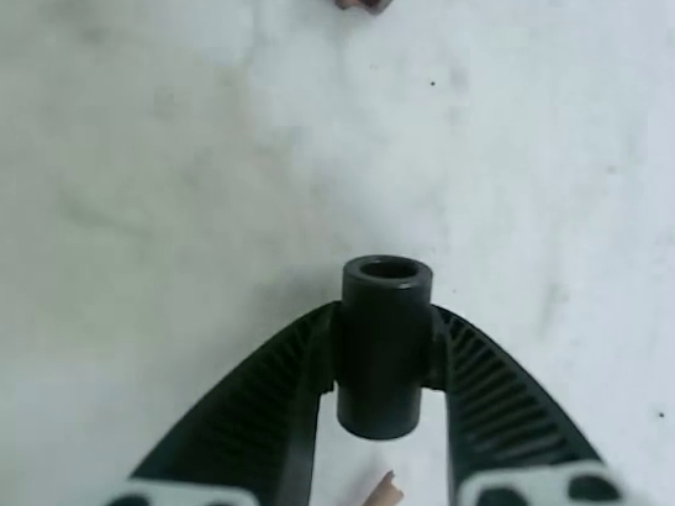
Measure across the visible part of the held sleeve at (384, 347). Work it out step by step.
True size ≈ 4.0 cm
Endpoints: (373, 440), (395, 257)
Size in pixels = √((395 - 373)² + (440 - 257)²) = 184 px
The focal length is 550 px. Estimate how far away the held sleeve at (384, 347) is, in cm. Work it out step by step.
Depth = focal length · true size / size in pixels = 550 · 4.0 / 184 = 12.0 cm
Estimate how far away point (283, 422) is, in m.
0.093
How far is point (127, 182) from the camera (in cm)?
13.2
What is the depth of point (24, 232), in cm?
12.9
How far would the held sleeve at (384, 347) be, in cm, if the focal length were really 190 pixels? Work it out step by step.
Depth = focal length · true size / size in pixels = 190 · 4.0 / 184 = 4.1 cm
